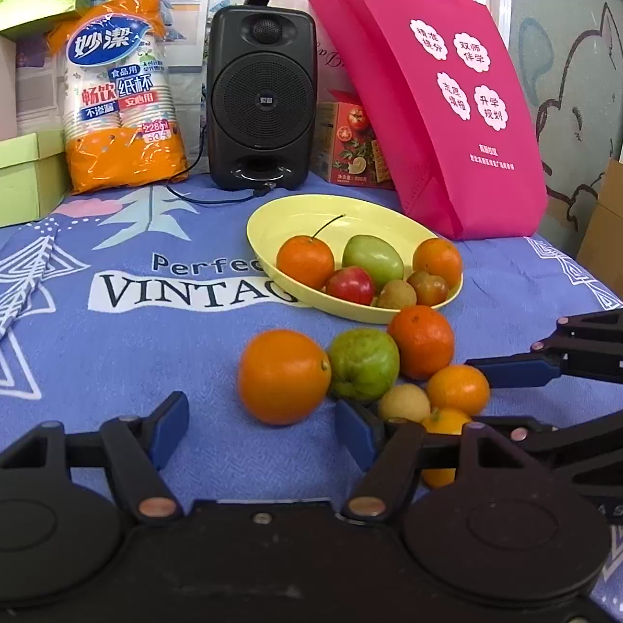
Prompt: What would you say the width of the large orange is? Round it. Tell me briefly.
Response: About 4 cm across.

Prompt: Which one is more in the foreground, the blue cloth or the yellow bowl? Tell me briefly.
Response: Looks like the blue cloth.

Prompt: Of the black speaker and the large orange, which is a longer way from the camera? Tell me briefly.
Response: the black speaker

